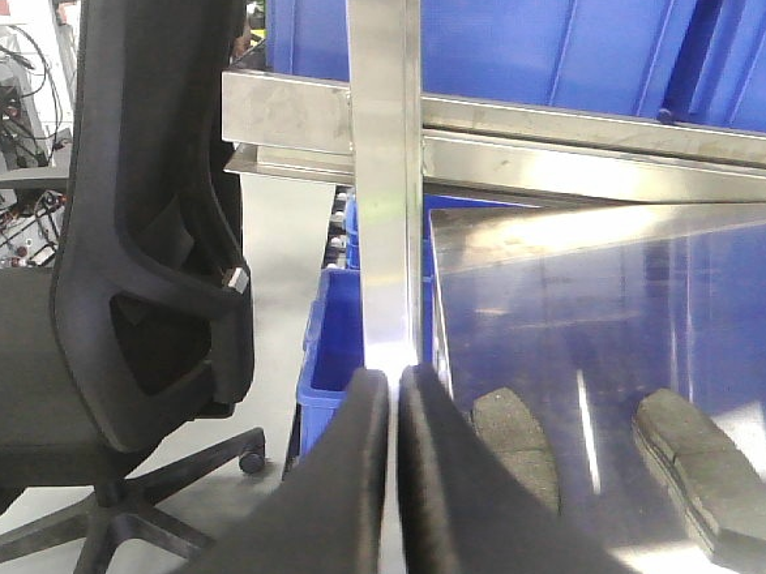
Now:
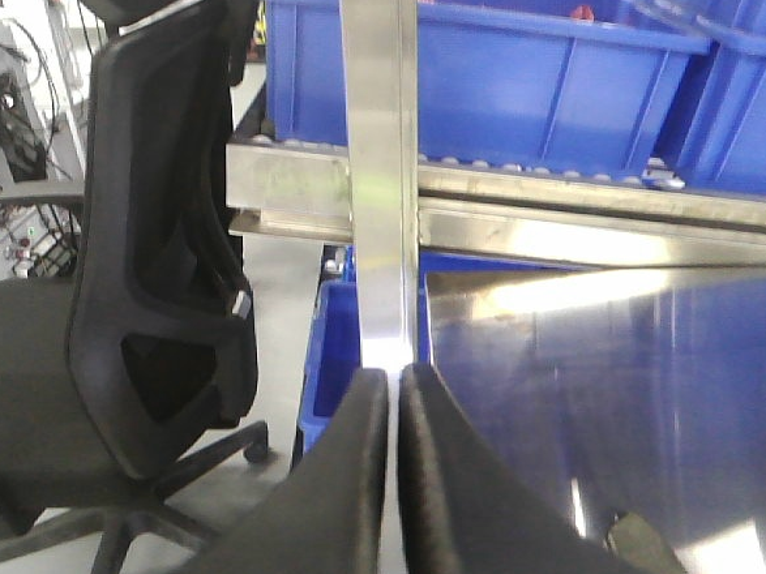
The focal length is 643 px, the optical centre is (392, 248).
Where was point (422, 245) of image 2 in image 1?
[426, 178]
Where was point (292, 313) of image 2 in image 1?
[293, 328]
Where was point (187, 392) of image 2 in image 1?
[179, 367]
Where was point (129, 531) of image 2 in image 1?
[115, 534]
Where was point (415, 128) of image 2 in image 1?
[418, 42]
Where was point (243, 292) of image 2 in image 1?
[240, 269]
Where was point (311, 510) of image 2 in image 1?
on the gripper
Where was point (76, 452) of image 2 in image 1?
[59, 423]
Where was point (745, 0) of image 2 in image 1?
out of view
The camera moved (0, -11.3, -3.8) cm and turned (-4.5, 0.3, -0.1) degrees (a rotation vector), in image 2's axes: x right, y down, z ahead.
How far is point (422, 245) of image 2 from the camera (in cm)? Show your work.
Same point in image 1: (426, 178)
Lens distortion: small
Without the rotation = (426, 178) rotated by (4.5, -0.3, 0.1) degrees = (423, 126)
Disparity in y = 126 - 245 = -119 px
Pixels from centre = 126 - 248 = -122 px
Depth = (focal length * move down - pixels from centre * move ahead) / disparity = (643 * (-11.3) - (-122) * (-3.8)) / (-119) = (-7265.9 - 463.6) / (-119) = -7729.5 / (-119) = 65.0 cm
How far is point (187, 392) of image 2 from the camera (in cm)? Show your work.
Same point in image 1: (179, 367)
Lens distortion: small
Without the rotation = (179, 367) rotated by (4.5, -0.3, 0.1) degrees = (178, 315)
Disparity in y = 315 - 392 = -77 px
Pixels from centre = 315 - 248 = 67 px
Depth = (focal length * move down - pixels from centre * move ahead) / disparity = (643 * (-11.3) - 67 * (-3.8)) / (-77) = (-7265.9 - (-254.6)) / (-77) = -7011.3 / (-77) = 91.1 cm
